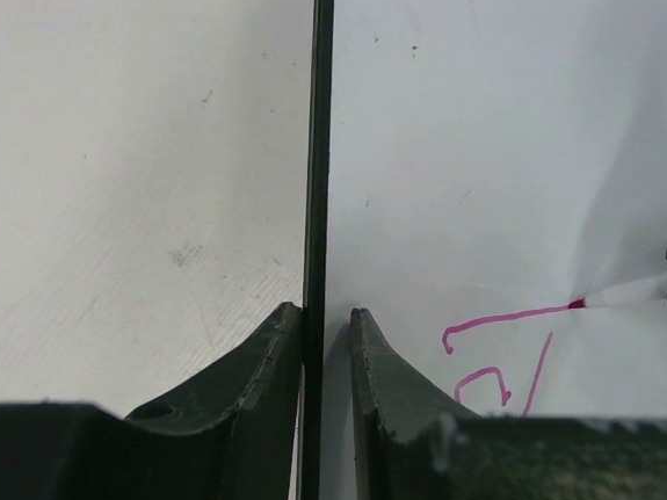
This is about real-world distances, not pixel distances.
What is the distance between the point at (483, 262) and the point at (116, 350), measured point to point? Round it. about 22 cm
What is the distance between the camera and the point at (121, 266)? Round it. about 30 cm
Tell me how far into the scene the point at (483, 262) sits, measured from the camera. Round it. about 19 cm
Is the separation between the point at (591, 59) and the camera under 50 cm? yes
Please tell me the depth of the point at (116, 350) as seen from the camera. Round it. about 30 cm
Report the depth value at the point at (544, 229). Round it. about 20 cm
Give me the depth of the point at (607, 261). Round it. about 20 cm
